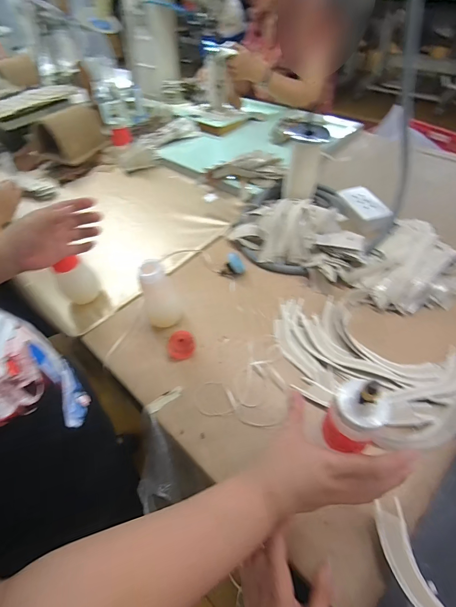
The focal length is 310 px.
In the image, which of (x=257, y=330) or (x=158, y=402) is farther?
(x=257, y=330)

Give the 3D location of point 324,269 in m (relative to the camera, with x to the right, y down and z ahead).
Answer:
(0.176, -0.062, 0.563)

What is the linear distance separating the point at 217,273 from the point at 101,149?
680 millimetres

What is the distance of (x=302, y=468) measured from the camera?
0.282 m

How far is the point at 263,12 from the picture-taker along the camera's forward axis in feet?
3.360

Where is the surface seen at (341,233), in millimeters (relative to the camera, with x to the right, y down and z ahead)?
(234, -144, 638)

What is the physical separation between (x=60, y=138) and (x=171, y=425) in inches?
35.06

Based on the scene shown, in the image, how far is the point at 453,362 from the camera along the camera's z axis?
0.463 meters

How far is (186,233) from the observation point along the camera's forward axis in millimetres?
712

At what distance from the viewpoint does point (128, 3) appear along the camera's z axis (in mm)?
1016

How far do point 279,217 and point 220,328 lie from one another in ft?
0.830

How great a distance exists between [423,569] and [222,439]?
249 millimetres

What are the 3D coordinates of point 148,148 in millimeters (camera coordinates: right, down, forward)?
(-237, -462, 919)

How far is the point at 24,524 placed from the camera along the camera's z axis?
337mm

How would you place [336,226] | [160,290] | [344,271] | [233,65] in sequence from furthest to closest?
[233,65] → [336,226] → [344,271] → [160,290]

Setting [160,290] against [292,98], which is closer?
[160,290]

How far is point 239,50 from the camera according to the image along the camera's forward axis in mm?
958

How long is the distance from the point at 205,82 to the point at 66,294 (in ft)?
3.033

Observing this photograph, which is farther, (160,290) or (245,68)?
(245,68)

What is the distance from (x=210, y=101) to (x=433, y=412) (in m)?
1.132

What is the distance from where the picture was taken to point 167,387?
18.98 inches

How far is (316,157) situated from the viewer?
0.681 metres

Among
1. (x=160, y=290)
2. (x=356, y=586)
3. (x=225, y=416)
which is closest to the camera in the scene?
(x=356, y=586)
